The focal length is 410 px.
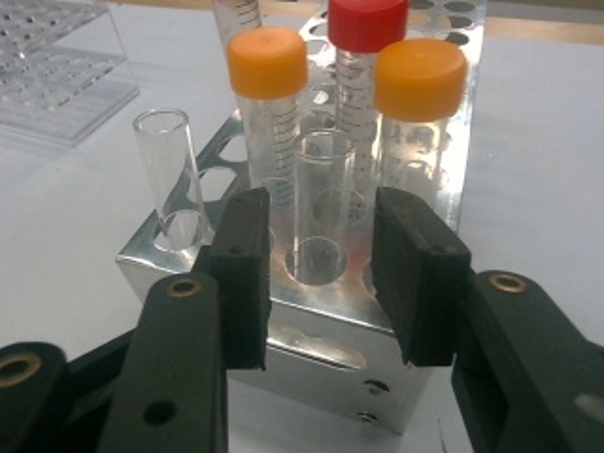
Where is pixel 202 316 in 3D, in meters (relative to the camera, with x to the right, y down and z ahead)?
(-0.015, 0.014, 0.064)

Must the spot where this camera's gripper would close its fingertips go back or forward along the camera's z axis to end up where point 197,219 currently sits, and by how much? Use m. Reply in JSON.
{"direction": "forward", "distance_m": 0.021}

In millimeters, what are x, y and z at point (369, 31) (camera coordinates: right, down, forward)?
(17, -49, 103)

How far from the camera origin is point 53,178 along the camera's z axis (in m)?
0.276

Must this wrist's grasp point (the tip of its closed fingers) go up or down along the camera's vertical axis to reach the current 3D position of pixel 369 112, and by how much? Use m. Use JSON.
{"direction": "up", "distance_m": 0.042}

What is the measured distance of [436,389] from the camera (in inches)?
6.66

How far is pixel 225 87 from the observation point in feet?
1.140

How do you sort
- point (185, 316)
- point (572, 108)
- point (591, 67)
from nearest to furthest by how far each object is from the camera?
point (185, 316) → point (572, 108) → point (591, 67)

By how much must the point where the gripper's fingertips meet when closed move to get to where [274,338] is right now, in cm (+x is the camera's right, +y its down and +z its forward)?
(-1.5, 3.1, 2.4)

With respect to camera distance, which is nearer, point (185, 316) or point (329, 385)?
point (185, 316)

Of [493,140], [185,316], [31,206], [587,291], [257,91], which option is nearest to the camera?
[185,316]

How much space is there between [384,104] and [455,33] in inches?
6.35

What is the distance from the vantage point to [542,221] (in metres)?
0.230

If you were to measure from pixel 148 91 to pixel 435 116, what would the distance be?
31.8 cm

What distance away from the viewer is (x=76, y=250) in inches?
9.09

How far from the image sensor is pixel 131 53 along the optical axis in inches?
15.93

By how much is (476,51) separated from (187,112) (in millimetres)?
213

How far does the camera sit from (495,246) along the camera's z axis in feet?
0.718

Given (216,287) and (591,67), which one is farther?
(591,67)

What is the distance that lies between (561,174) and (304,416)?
0.213 meters

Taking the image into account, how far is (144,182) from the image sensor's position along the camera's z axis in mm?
268

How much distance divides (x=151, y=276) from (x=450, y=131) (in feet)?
0.413

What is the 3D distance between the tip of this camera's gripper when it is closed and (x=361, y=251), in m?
0.012

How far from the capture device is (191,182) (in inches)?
4.89

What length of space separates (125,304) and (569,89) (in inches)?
13.66

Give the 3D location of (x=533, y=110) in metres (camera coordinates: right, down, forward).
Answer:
(0.169, -0.085, 0.303)

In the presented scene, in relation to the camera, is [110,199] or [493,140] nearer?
[110,199]
